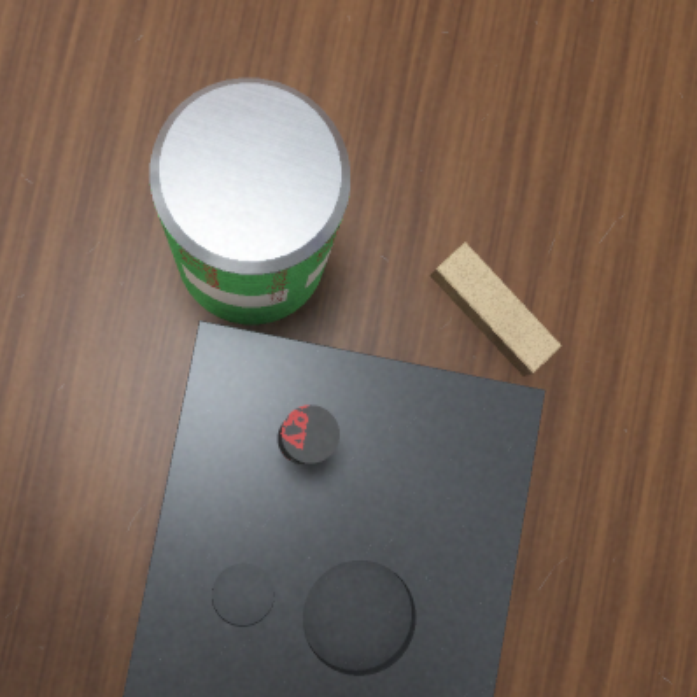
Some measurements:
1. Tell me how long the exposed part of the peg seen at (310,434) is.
about 4.8 centimeters
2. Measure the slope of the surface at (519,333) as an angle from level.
about 0°
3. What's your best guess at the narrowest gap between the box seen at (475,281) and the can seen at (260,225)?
about 5.4 centimeters
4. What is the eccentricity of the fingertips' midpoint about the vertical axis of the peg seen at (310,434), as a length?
about 7.2 centimeters
